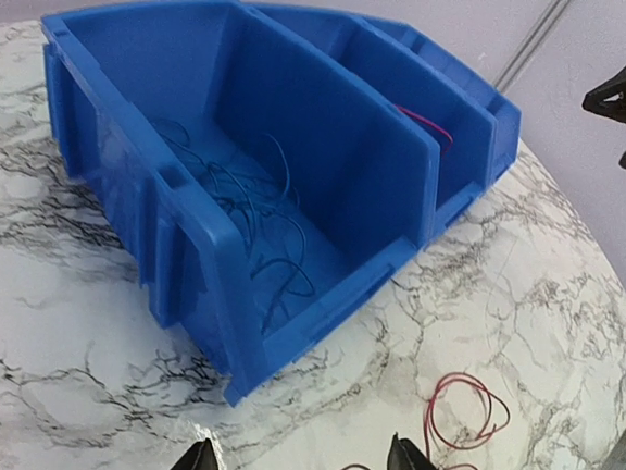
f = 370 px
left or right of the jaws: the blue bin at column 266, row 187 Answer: Left.
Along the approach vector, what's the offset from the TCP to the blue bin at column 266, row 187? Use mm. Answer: 218 mm.
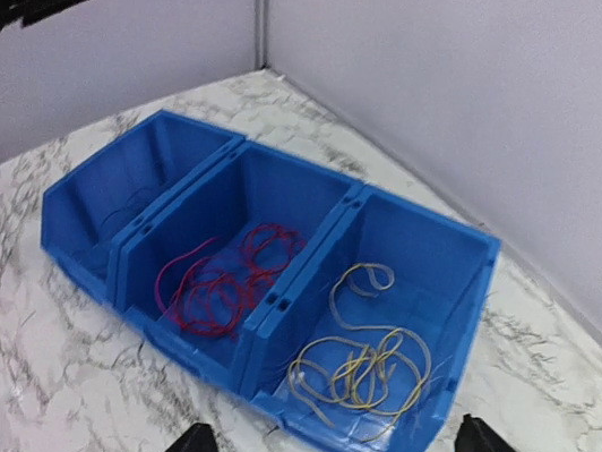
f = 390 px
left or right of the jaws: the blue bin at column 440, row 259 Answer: Right.
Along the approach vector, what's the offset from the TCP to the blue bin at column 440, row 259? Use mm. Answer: 299 mm.
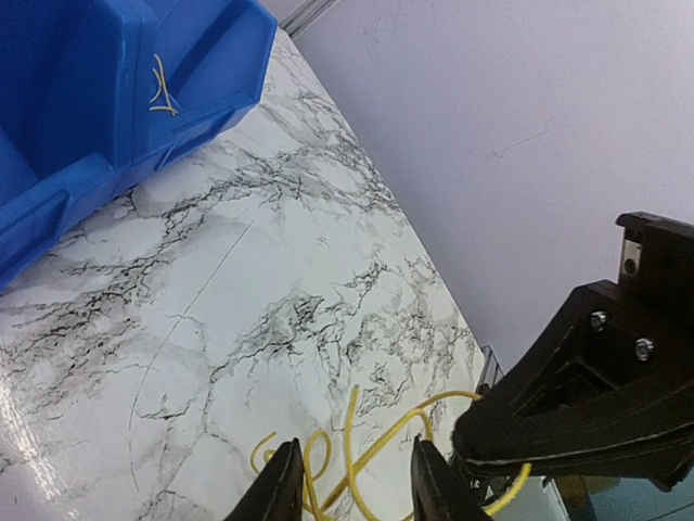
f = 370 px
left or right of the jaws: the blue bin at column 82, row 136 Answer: Left.
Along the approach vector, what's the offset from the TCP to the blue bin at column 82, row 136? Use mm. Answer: 79 mm.
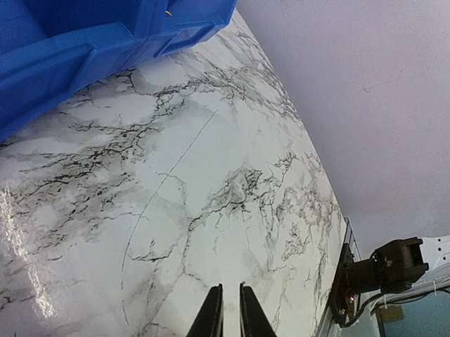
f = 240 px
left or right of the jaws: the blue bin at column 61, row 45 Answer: Left.
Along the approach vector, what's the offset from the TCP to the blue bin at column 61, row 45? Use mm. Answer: 19 mm.
